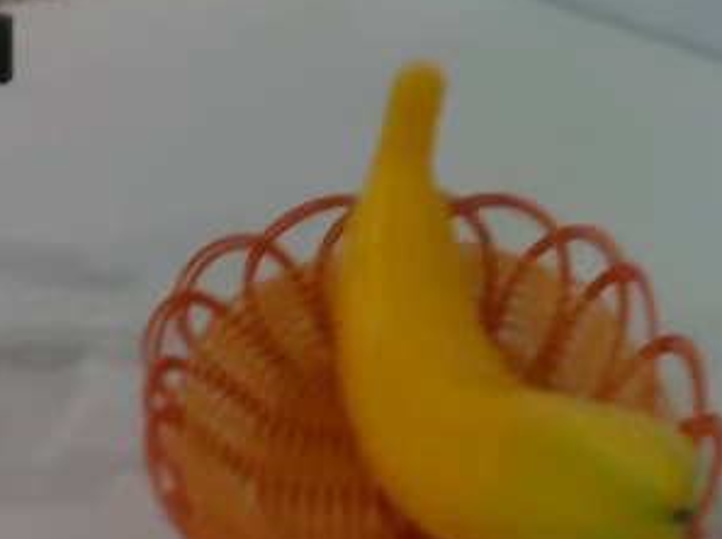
[request] How far is the basket at (251, 462) from where the picture was taken?
[reply] 345 millimetres
[request] How far is the spot at (168, 71) from where the picture was taken?
[reply] 650 millimetres
[request] How far is the spot at (229, 411) from where the picture was taken?
[reply] 353 millimetres
[request] How far is the spot at (545, 486) from where the picture was taken?
[reply] 264 millimetres
[request] How far is the spot at (149, 532) from where the picture was taken?
[reply] 357 millimetres
[request] How far is the spot at (103, 457) from where the picture was taken?
[reply] 388 millimetres
